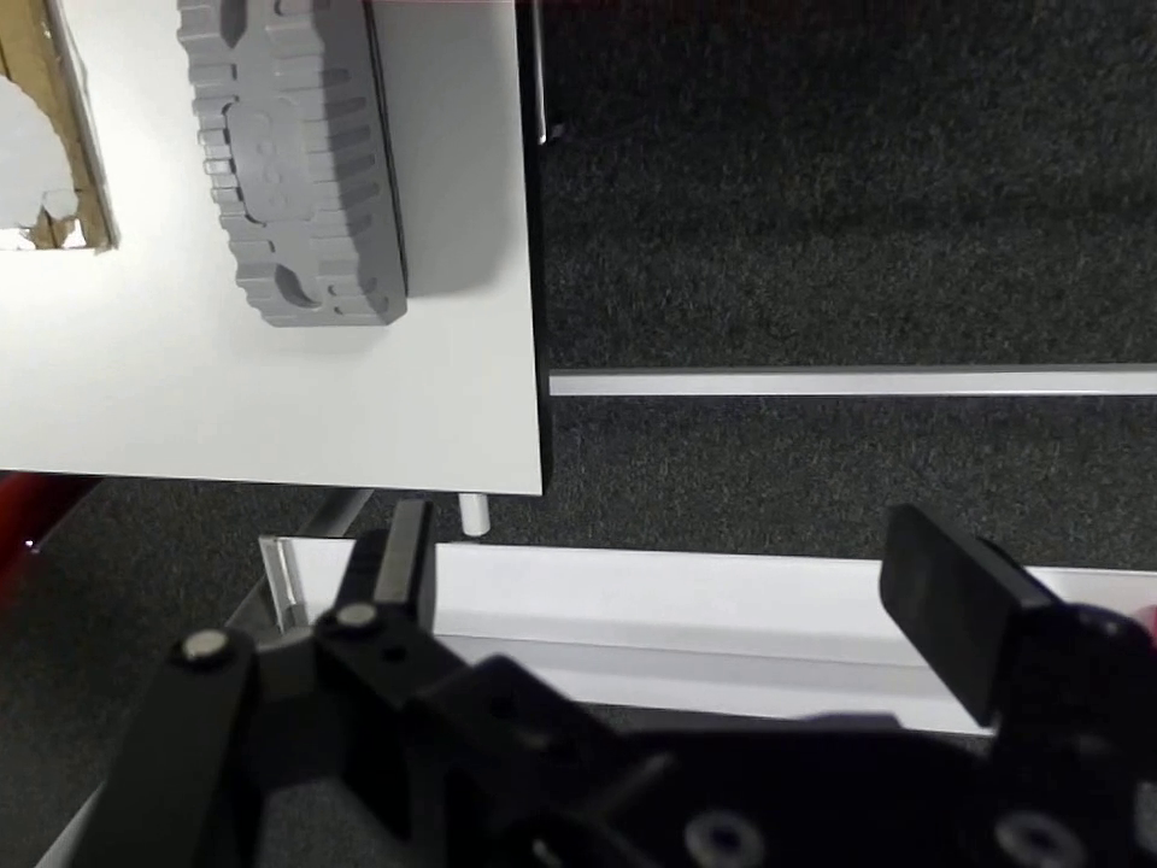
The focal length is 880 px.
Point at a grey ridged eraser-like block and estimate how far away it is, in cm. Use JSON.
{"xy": [283, 62], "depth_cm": 28.4}
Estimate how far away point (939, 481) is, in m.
1.164
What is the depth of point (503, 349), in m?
0.375
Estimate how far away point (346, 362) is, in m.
0.393
